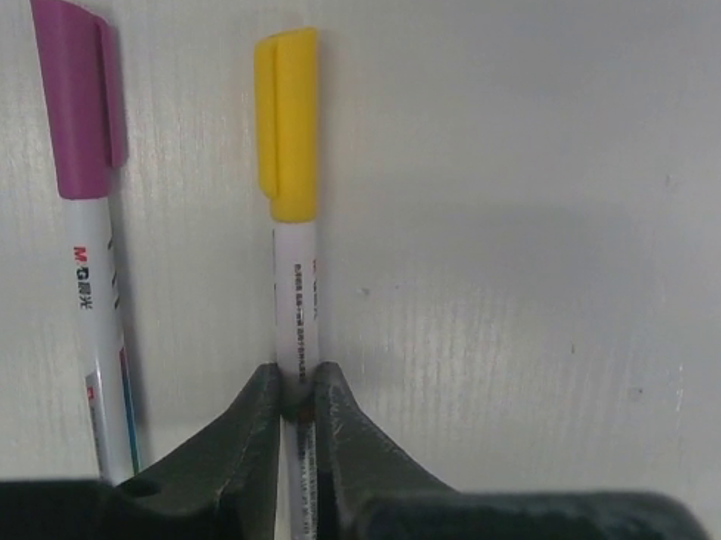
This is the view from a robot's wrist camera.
[request] If you stood in front of the camera looking at it, would the magenta cap located at x=74, y=37 be on your left?
[reply] No.
[request] If the image is turned a quarter turn clockwise, does the yellow cap located at x=286, y=58 end up lower or higher than the magenta cap located at x=74, y=37?
[reply] Lower.
